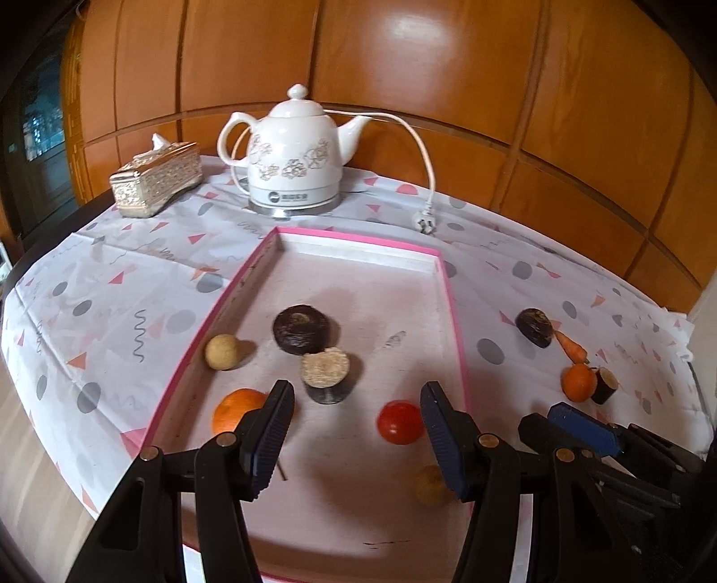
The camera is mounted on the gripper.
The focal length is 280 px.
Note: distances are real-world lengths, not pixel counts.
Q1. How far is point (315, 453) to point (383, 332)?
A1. 0.117 metres

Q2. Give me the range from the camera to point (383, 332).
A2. 0.234 metres

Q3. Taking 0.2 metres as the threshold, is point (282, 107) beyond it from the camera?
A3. yes

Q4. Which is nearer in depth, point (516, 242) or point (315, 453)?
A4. point (315, 453)

